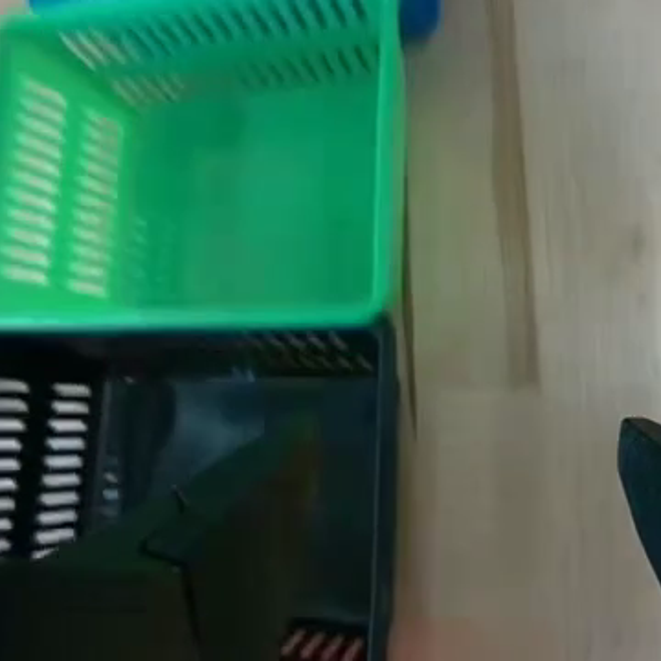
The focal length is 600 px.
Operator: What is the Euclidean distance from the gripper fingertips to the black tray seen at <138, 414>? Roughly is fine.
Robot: 8 in
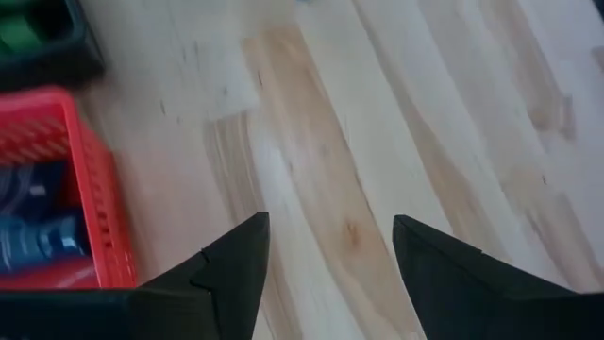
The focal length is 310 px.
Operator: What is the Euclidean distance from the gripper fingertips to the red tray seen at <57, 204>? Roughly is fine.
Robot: 6 in
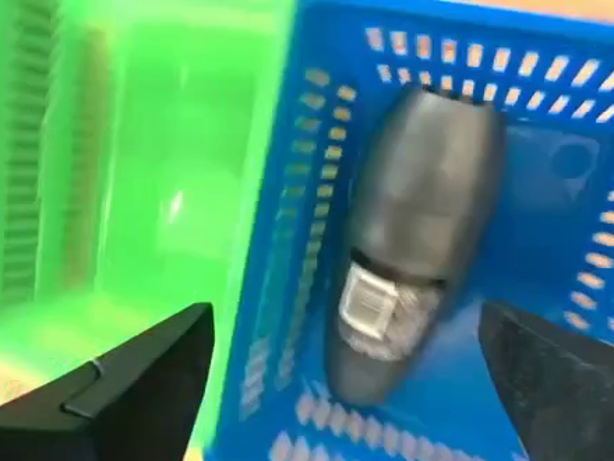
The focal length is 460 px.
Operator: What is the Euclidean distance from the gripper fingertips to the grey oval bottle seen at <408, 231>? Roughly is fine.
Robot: 2 in
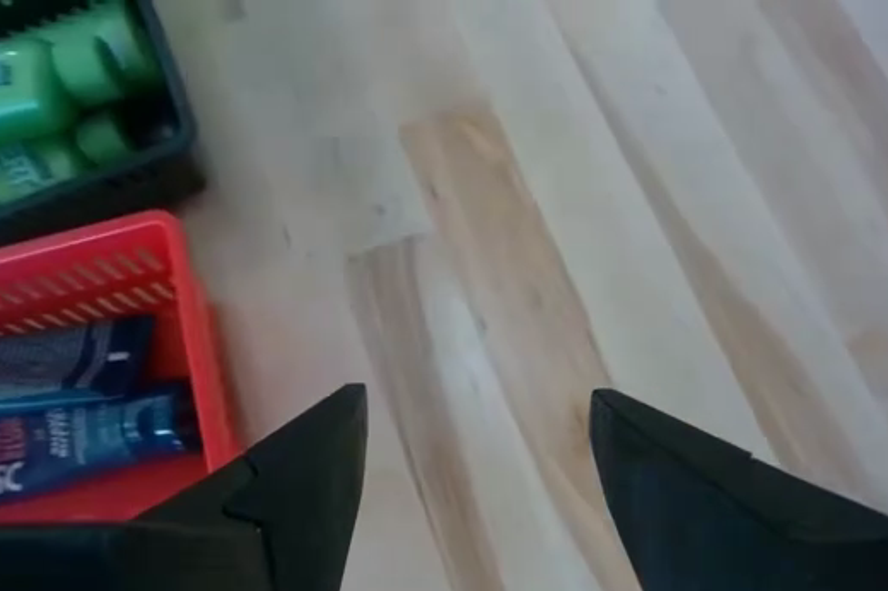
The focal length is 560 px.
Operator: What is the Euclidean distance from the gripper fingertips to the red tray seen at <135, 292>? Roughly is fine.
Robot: 6 in
